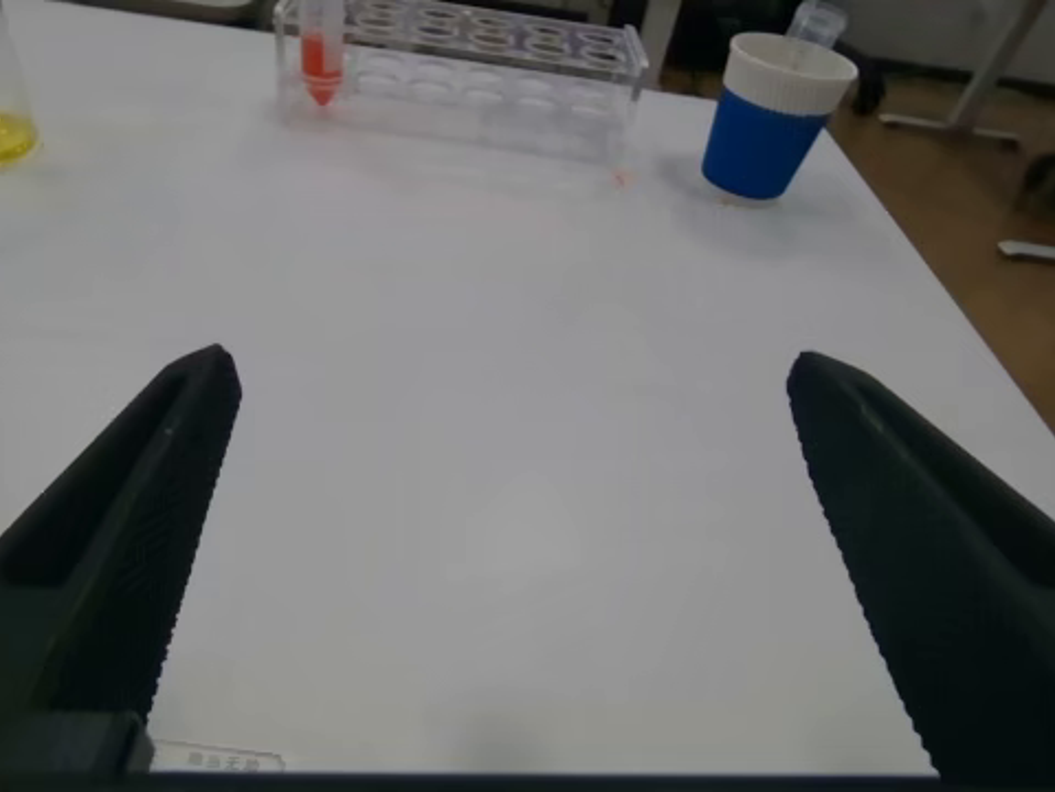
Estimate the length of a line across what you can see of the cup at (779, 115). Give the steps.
Actual size ≈ 10.2 cm
Endpoints: (760, 199), (797, 41)
Apparent size = sqrt((797 - 760)^2 + (199 - 41)^2) = 162 px
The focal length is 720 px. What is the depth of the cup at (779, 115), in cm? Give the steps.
Distance = focal length * actual size / apparent size = 720 * 10.2 / 162 = 45.3 cm
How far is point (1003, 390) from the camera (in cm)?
37.6
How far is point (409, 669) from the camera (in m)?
0.231
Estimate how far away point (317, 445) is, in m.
0.293
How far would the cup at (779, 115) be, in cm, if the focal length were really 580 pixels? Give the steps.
Distance = focal length * actual size / apparent size = 580 * 10.2 / 162 = 36.5 cm
